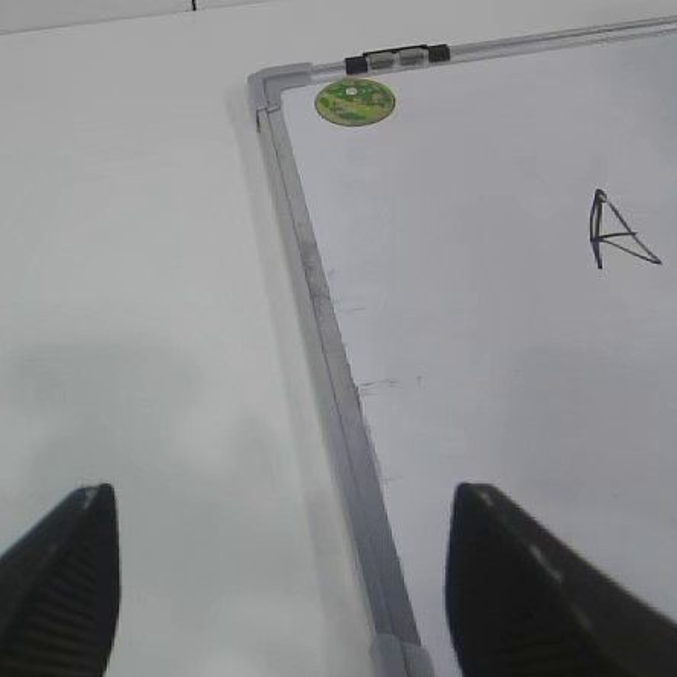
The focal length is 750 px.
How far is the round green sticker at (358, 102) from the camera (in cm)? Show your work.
Physical span ≈ 5.3 cm
Opposite edges: (316, 102), (395, 102)
Apparent span = 395 - 316 = 79 px
Distance = focal length × physical span / apparent span = 750 × 5.3 / 79 = 50.3 cm
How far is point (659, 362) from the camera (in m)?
0.37
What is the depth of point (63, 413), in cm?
37.8
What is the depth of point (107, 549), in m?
0.11
